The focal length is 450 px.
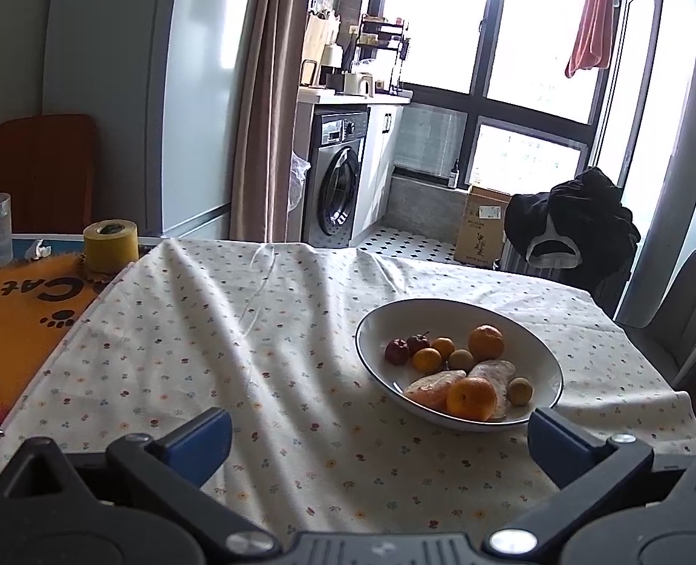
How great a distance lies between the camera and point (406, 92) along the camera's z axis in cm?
278.0

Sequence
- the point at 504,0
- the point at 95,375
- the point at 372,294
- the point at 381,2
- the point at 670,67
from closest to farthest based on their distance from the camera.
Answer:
the point at 95,375, the point at 372,294, the point at 670,67, the point at 504,0, the point at 381,2

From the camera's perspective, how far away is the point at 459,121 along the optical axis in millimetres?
2809

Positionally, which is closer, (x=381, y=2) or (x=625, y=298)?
(x=625, y=298)

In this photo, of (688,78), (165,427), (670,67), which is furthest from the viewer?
(670,67)

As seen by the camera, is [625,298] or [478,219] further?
[478,219]

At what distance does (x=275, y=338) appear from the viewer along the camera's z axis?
0.462 m

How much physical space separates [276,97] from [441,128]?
1.849 metres

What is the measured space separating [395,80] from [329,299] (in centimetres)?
252.9

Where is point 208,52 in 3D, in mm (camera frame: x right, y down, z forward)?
(-370, -599, 1026)

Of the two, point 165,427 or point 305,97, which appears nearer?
point 165,427

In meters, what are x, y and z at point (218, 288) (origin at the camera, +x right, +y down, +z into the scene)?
(-0.160, 0.006, 0.542)

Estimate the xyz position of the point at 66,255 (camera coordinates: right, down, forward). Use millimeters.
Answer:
(-421, -44, 575)

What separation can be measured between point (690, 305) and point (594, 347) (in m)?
0.901

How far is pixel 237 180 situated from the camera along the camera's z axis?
132.3cm

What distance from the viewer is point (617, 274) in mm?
1286

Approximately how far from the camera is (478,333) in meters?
0.453

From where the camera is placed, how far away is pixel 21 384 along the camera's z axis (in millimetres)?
333

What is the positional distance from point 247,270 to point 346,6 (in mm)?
2721

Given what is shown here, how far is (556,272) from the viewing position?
1336 millimetres

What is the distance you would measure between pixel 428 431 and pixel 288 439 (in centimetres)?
11.9

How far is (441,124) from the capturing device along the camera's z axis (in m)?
2.867

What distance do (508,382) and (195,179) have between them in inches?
39.70
